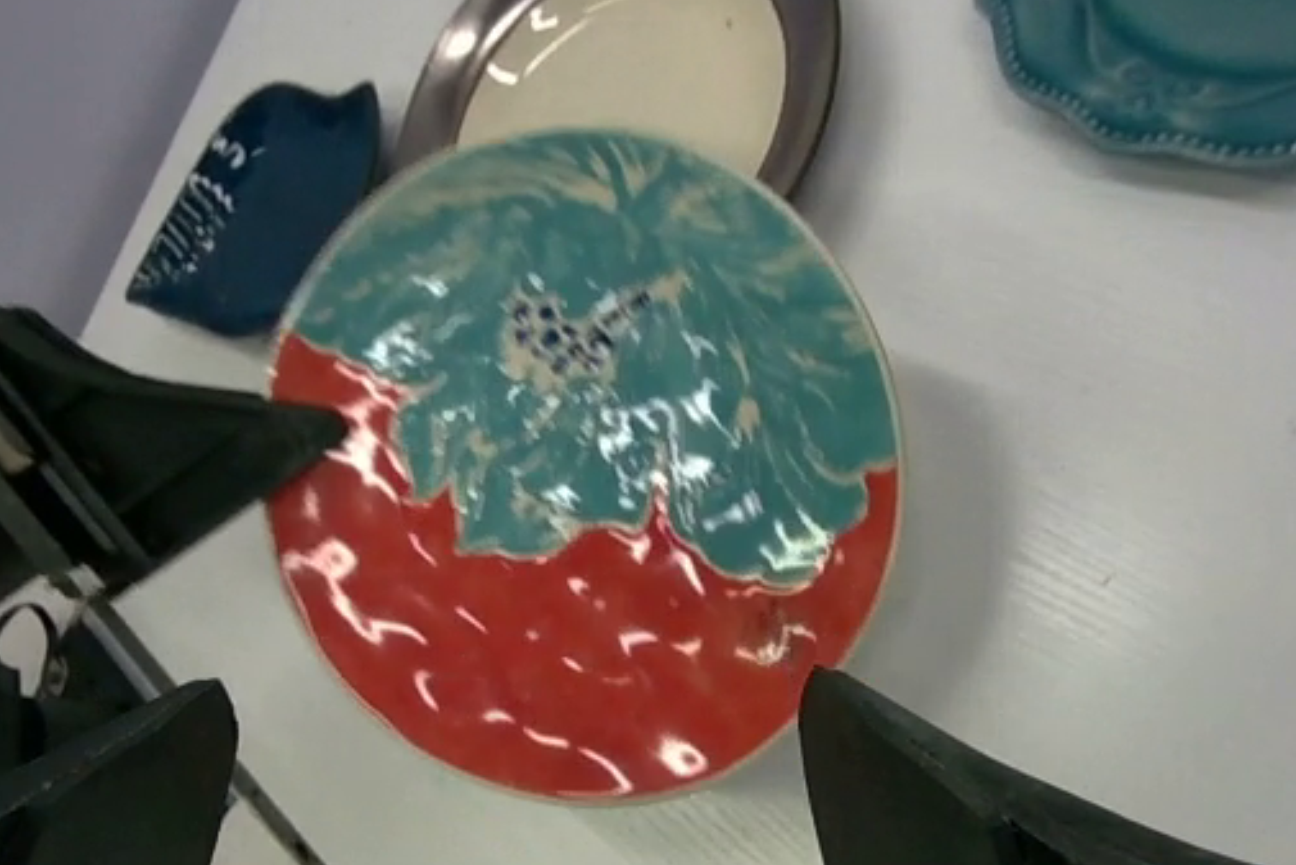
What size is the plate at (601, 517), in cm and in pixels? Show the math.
Physical span ≈ 20.5 cm
Opposite edges: (583, 132), (583, 799)
Span in pixels = 799 − 132 = 667 px
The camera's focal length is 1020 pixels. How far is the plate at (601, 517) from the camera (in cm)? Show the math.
Distance = focal length × physical span ÷ span in pixels = 1020 × 20.5 ÷ 667 = 31.3 cm
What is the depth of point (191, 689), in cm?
13.7
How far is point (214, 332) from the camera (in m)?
0.585
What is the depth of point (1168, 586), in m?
0.305
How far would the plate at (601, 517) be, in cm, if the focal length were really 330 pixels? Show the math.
Distance = focal length × physical span ÷ span in pixels = 330 × 20.5 ÷ 667 = 10.1 cm
